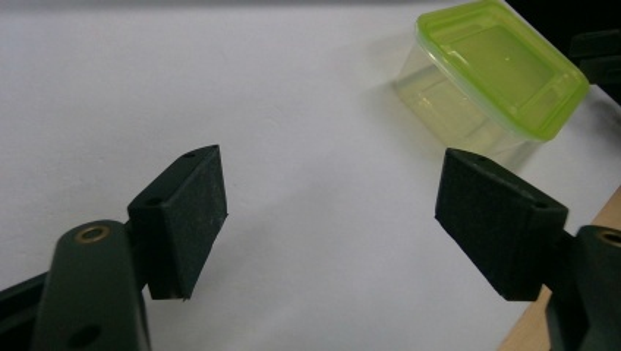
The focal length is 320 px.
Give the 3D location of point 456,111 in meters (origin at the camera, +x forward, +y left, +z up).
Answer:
(0.219, -0.100, 0.044)

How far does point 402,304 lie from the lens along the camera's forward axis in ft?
0.495

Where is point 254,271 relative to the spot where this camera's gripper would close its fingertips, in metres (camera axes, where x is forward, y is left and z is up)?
(0.026, 0.029, -0.045)

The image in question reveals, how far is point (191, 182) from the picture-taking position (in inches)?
3.25

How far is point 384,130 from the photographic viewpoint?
0.702ft

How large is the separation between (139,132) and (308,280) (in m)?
0.103

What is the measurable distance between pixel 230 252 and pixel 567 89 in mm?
250

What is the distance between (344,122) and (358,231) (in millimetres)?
75

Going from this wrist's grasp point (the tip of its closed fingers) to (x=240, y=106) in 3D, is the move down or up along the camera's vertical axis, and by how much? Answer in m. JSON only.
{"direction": "up", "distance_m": 0.035}

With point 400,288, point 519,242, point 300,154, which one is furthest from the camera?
point 300,154

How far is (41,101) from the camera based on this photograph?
13.9cm

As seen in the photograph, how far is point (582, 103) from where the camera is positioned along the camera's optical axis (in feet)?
1.230

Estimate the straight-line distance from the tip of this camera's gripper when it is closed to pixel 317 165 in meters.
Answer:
0.068

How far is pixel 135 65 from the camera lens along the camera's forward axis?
0.548 feet

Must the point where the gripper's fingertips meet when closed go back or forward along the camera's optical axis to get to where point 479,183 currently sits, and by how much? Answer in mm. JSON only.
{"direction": "back", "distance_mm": 20}

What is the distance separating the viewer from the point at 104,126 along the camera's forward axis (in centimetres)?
14.3

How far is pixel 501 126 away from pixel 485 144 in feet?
0.085

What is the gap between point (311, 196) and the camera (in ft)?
0.538

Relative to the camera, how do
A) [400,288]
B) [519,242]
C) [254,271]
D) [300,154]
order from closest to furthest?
[519,242], [254,271], [400,288], [300,154]

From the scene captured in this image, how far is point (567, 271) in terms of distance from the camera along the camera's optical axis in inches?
2.78

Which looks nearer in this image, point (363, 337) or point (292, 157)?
point (363, 337)

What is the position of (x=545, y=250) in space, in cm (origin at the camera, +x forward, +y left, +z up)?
(7.5, -5.6, -1.8)

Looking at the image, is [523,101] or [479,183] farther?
[523,101]

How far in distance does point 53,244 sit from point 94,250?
70 millimetres

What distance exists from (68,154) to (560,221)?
17.0 cm

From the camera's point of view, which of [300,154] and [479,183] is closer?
[479,183]

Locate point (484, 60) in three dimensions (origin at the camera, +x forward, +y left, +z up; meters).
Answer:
(0.211, -0.116, 0.077)
